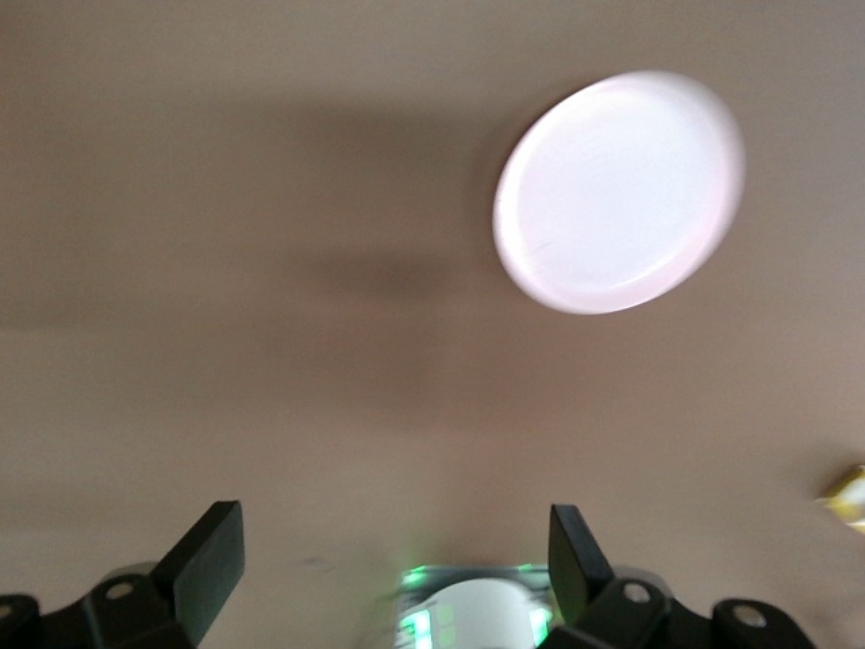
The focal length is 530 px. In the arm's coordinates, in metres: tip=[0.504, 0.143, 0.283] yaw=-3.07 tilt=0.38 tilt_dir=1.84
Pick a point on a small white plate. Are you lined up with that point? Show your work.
Small white plate: at (619, 189)
Going straight down, the gripper lands at: (388, 234)
Offset right in the picture ≈ 0.184 m
Offset up in the picture ≈ 0.031 m
Picture right, in the arm's axes = (cos(yaw), sin(yaw)) = (cos(-3.07), sin(-3.07)) = (-0.997, -0.072)
Picture up, in the arm's axes = (-sin(yaw), cos(yaw)) = (0.072, -0.997)
Move = offset right × picture right + offset up × picture up = 0.184 × (-0.997, -0.072) + 0.031 × (0.072, -0.997) = (-0.181, -0.044) m
New position = tip + move = (0.504, 0.143) + (-0.181, -0.044) = (0.323, 0.099) m
Distance to move = √((-0.181)² + (-0.044)²) = 0.186 m
Lined up (within 0.02 m)? 0.186 ≥ 0.02, so no
